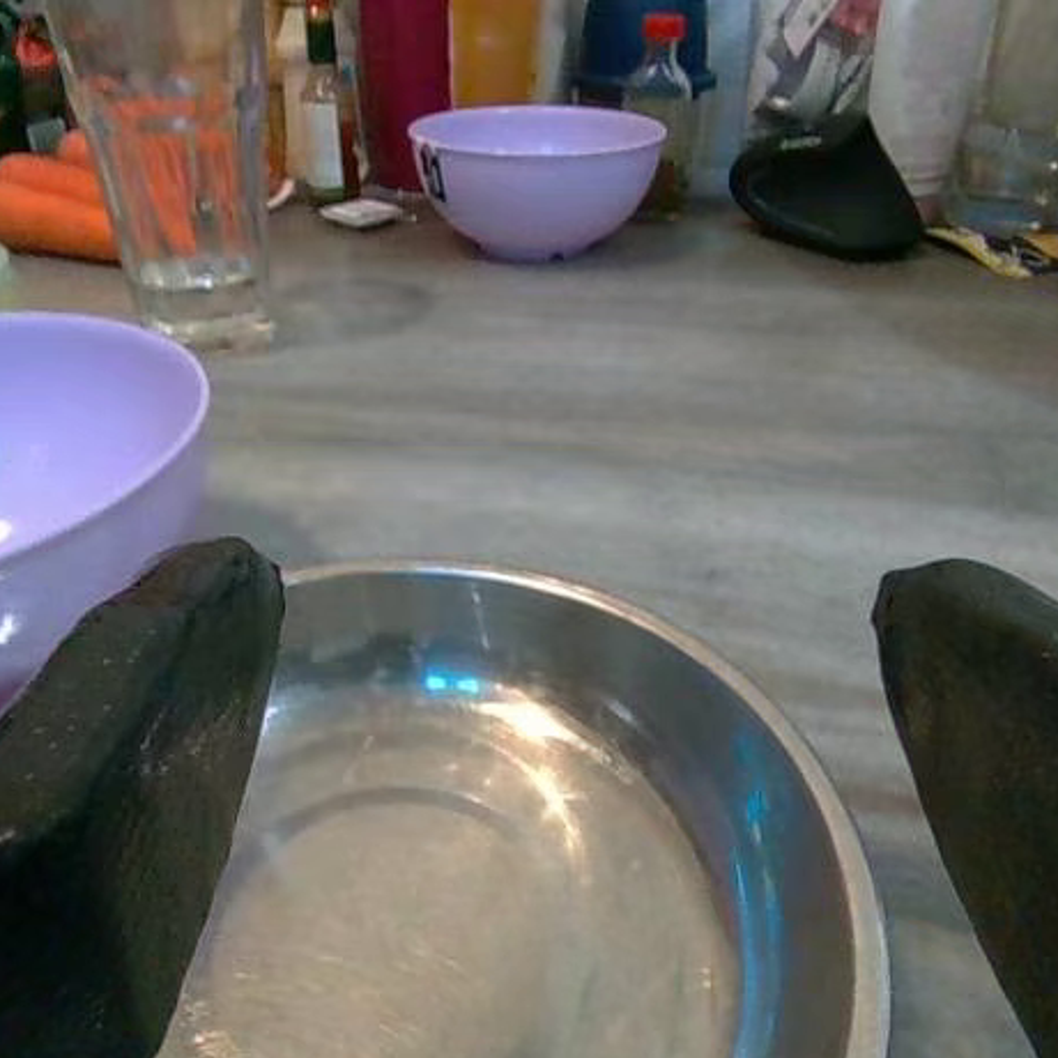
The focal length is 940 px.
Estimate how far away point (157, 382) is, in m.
0.234
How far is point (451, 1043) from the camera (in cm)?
14.7
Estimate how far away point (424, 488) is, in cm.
29.9
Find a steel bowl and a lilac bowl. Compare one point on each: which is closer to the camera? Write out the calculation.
Steel bowl: at (543, 863), depth ≈ 17.2 cm
Lilac bowl: at (532, 182), depth ≈ 45.3 cm
Comparison: 17.2 < 45.3
Answer: steel bowl
